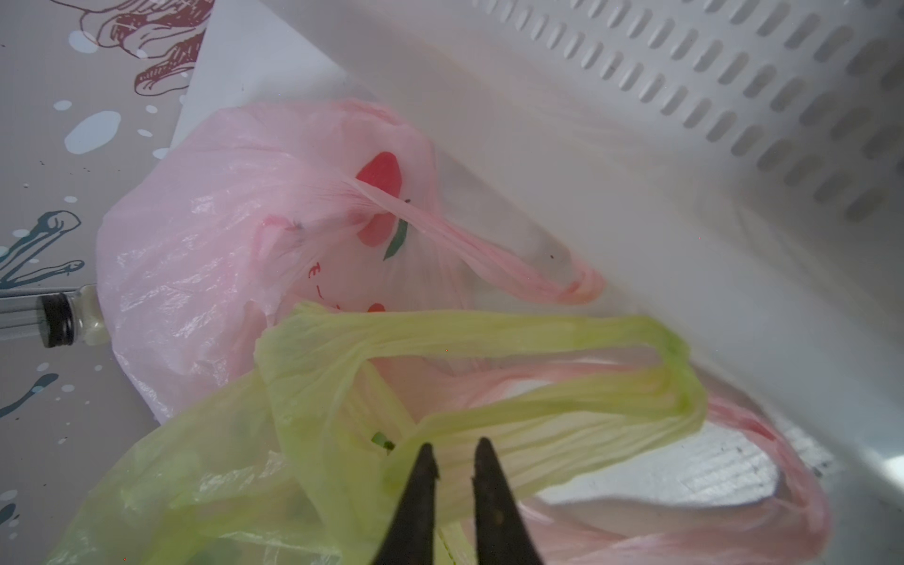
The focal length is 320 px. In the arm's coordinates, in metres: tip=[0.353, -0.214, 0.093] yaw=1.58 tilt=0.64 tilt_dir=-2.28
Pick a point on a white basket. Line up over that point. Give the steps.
White basket: at (692, 132)
Where the gripper would land: (522, 373)
Error right in the picture ≈ 0.065 m
Error up in the picture ≈ 0.100 m
Picture right, in the arm's axes = (cos(yaw), sin(yaw)) = (cos(1.58), sin(1.58)) = (-0.009, 1.000)
Picture up, in the arm's axes = (-sin(yaw), cos(yaw)) = (-1.000, -0.009)
Move = error right × picture right + error up × picture up = 0.065 × (-0.009, 1.000) + 0.100 × (-1.000, -0.009) = (-0.101, 0.064) m
Goal = tip + move = (0.353, -0.214) + (-0.101, 0.064) = (0.252, -0.150) m
Length of the move = √((-0.101)² + 0.064²) = 0.120 m
Lined up before the move (within 0.02 m)? 0.120 ≥ 0.02, so no
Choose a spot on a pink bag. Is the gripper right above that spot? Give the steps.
Pink bag: at (287, 208)
Where the gripper would land: (522, 373)
Error right in the picture ≈ -0.160 m
Error up in the picture ≈ 0.085 m
Picture right, in the arm's axes = (cos(yaw), sin(yaw)) = (cos(1.58), sin(1.58)) = (-0.009, 1.000)
Picture up, in the arm's axes = (-sin(yaw), cos(yaw)) = (-1.000, -0.009)
Move = error right × picture right + error up × picture up = -0.160 × (-0.009, 1.000) + 0.085 × (-1.000, -0.009) = (-0.084, -0.161) m
Goal = tip + move = (0.353, -0.214) + (-0.084, -0.161) = (0.269, -0.375) m
Length of the move = √((-0.084)² + (-0.161)²) = 0.182 m
Lined up (within 0.02 m)? 0.182 ≥ 0.02, so no
